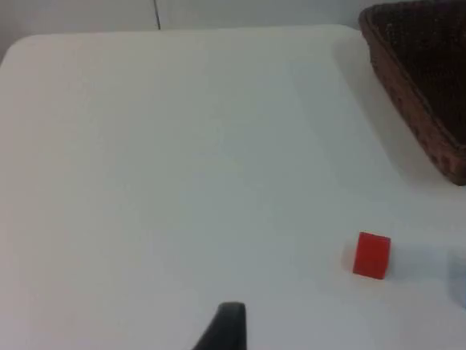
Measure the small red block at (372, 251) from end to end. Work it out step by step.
Real size: about 3.9 cm
Edge pixels: (368, 276), (376, 235)
Apparent size = sqrt((376 - 368)^2 + (276 - 235)^2) = 42 px
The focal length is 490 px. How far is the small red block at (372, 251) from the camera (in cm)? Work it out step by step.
Depth = focal length * real size / apparent size = 490 * 3.9 / 42 = 45.5 cm
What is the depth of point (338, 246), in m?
0.483
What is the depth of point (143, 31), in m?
0.728
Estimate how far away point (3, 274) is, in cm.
46.2
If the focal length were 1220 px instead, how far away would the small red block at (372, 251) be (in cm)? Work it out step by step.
Depth = focal length * real size / apparent size = 1220 * 3.9 / 42 = 113.3 cm
